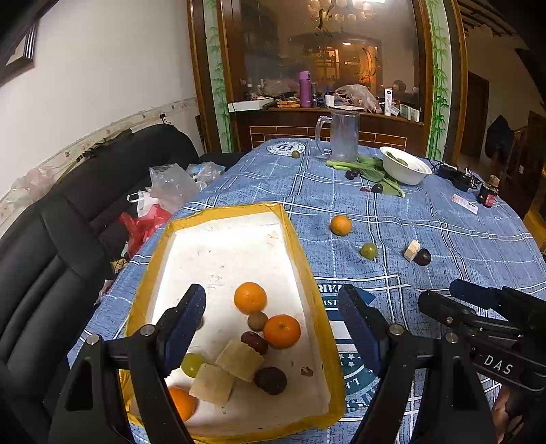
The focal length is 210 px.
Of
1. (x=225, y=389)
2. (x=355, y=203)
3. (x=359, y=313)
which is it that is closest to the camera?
(x=359, y=313)

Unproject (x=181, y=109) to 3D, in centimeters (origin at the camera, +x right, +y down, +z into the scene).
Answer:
(-71.3, -94.5, 133.3)

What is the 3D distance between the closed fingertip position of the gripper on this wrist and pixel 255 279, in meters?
0.13

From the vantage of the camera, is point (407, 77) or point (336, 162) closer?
point (336, 162)

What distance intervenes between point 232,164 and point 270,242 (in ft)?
3.21

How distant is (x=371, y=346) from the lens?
0.221 ft

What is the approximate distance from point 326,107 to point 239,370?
127.5 cm

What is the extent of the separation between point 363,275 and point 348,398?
0.16m

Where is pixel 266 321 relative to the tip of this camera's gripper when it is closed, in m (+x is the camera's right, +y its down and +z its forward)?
(-0.006, 0.057, 0.068)

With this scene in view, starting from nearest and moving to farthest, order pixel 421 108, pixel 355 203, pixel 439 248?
1. pixel 439 248
2. pixel 355 203
3. pixel 421 108

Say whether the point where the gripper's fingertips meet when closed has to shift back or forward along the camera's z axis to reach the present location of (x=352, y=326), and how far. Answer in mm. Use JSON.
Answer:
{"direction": "back", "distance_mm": 43}

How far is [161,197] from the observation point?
2.251 feet

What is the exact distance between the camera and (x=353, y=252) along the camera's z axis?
0.27 metres

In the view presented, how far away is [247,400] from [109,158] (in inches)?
43.22

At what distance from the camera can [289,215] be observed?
0.36m

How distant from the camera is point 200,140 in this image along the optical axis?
160.0 cm

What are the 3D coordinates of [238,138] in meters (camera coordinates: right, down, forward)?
(-0.233, -0.625, 1.328)

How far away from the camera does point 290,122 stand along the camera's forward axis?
1.13 metres

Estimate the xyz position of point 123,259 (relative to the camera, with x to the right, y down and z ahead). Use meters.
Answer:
(-0.590, 0.115, 0.675)

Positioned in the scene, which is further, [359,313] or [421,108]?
[421,108]

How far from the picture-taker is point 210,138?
1447 millimetres

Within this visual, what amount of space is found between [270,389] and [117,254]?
2.740ft

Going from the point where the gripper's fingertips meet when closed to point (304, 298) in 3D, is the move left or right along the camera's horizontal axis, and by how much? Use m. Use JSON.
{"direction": "right", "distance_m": 0.035}

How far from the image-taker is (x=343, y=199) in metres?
0.37

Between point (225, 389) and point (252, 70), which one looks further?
point (252, 70)

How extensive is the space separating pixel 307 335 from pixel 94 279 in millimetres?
827

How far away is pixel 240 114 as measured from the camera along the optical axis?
1.21 metres
